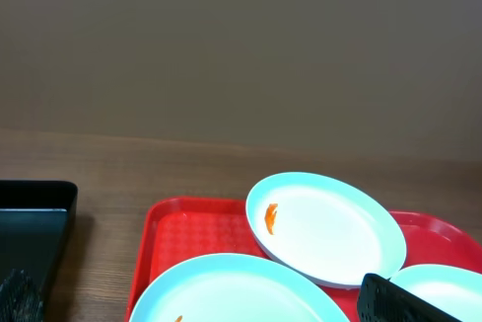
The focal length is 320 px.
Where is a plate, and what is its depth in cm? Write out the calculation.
Position in the image: (254, 311)
Edge pixels: (136, 304), (335, 304)
Apparent size = 335 - 136 = 199 px
True size ~ 17.4 cm
Distance from the camera = focal length * true size / apparent size = 320 * 17.4 / 199 = 28.0 cm
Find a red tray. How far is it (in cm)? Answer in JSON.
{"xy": [195, 226], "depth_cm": 39.1}
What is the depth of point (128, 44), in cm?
52.6
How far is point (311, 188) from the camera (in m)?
0.441
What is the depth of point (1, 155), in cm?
50.9
